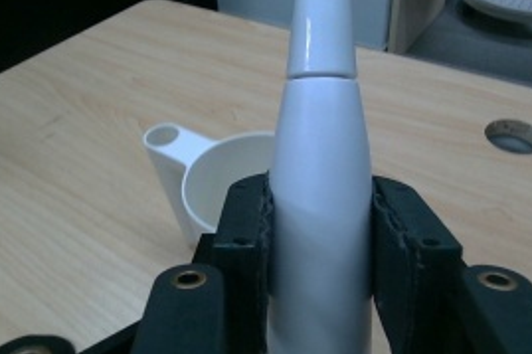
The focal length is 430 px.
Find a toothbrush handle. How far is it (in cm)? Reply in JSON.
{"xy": [321, 234], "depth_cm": 8.9}
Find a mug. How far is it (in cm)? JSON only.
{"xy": [210, 184], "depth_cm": 23.5}
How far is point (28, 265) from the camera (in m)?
0.311
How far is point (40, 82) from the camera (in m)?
0.499
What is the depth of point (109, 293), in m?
0.290
